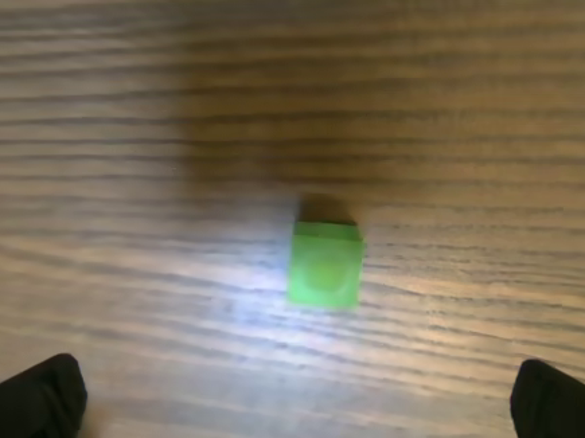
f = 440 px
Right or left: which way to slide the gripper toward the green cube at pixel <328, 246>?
right
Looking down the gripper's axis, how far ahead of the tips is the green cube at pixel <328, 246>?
7.2cm
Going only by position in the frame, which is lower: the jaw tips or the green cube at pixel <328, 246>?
the jaw tips
